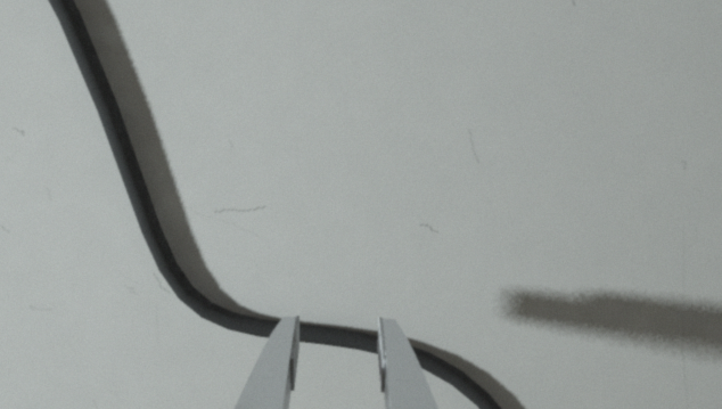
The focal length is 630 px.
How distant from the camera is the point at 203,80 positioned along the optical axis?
17.5 cm

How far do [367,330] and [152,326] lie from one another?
0.230 ft

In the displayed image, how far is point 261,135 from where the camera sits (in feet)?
0.59

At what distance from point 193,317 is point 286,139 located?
2.65 inches

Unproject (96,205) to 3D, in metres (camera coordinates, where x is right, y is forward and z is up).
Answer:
(-0.080, 0.188, 0.000)

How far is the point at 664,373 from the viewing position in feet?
0.69

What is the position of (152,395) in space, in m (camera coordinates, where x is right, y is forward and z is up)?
(-0.072, 0.212, -0.066)

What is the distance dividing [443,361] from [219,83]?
0.11 m

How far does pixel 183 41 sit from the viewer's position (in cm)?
17.1

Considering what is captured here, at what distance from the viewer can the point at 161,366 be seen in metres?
0.21

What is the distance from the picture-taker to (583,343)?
0.20 m

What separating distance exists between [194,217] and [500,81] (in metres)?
0.10

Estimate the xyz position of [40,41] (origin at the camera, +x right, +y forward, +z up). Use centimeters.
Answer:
(-8.7, 17.1, 4.4)

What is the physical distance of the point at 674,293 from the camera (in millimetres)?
198

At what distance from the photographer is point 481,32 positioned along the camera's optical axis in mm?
170

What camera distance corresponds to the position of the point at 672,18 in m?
0.17
